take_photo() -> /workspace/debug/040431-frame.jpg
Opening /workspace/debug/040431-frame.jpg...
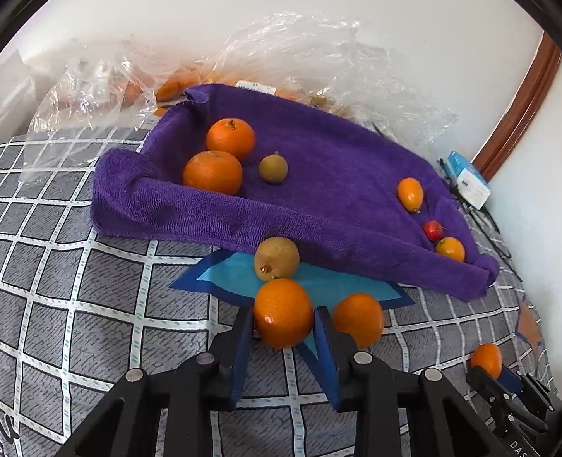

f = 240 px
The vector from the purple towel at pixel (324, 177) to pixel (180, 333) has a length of 0.19 meters.
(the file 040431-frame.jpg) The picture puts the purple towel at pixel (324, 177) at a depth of 0.23 meters.
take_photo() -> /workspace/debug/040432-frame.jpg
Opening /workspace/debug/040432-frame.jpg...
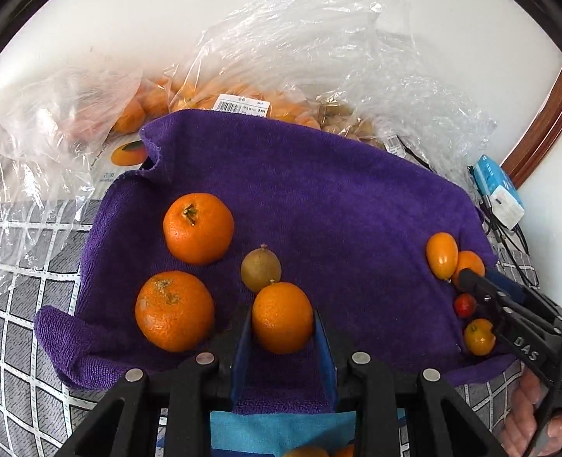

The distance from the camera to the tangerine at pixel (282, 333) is 0.10 meters.
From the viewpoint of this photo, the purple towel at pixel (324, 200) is 0.20 meters away.
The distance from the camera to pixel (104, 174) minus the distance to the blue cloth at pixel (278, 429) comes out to 0.08 meters.
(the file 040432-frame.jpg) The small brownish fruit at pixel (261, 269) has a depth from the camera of 0.13 meters.
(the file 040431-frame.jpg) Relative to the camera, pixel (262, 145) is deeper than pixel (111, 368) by 0.16 meters.
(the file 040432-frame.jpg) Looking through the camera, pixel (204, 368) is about 0.07 meters away.
